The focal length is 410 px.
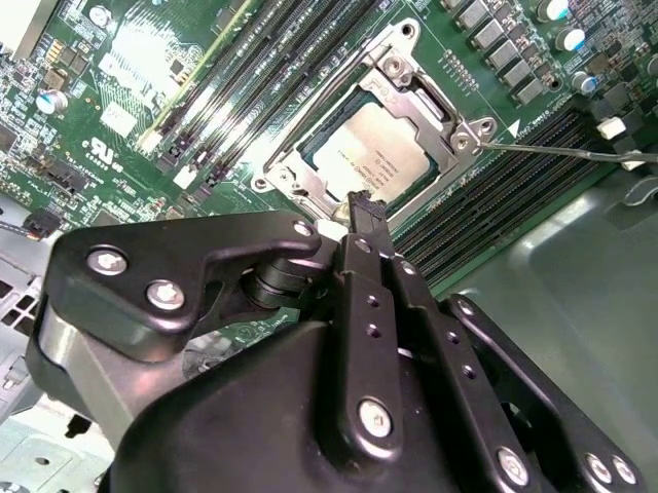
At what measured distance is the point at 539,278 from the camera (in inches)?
7.77

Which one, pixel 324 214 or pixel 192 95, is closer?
pixel 192 95

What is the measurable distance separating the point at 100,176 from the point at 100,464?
136mm

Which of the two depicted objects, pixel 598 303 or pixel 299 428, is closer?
pixel 299 428

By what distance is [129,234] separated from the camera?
0.079 m

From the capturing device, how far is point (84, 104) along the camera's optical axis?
0.589ft

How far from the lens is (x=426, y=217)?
0.683 feet

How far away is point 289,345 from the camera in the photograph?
3.07 inches

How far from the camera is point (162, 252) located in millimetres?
79

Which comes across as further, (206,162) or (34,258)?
(34,258)

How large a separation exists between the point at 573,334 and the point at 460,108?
0.108 metres

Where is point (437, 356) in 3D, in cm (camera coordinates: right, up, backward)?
(2.3, -2.4, -8.7)

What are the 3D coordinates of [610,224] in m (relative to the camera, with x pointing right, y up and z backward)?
(0.131, 0.009, -0.188)

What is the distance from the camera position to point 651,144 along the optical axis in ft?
0.622

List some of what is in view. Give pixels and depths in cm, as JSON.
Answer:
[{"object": "thin metal lever rod", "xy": [550, 151], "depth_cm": 16.2}, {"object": "cpu cover", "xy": [411, 89], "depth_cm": 17.6}]

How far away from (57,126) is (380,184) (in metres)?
0.152

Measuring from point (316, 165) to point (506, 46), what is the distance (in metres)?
0.092

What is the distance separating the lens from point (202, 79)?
0.561ft
